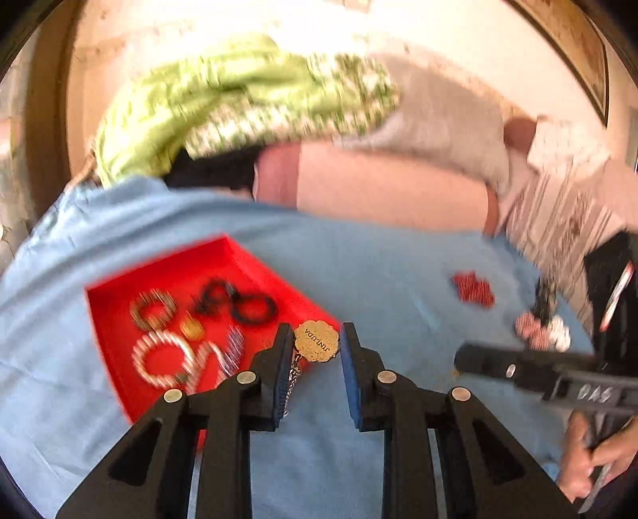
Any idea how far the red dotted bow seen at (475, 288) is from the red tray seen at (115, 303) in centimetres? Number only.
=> 58.2
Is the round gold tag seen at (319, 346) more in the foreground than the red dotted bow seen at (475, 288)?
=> Yes.
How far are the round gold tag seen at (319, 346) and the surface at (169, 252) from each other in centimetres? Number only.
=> 28.6
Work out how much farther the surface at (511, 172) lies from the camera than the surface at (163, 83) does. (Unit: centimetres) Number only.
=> 26.0
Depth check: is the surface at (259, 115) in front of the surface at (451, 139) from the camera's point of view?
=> Yes.
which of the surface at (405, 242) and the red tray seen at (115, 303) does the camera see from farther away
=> surface at (405, 242)
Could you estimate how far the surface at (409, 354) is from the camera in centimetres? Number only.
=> 28.9
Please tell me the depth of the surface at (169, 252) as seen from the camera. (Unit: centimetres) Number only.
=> 29.9
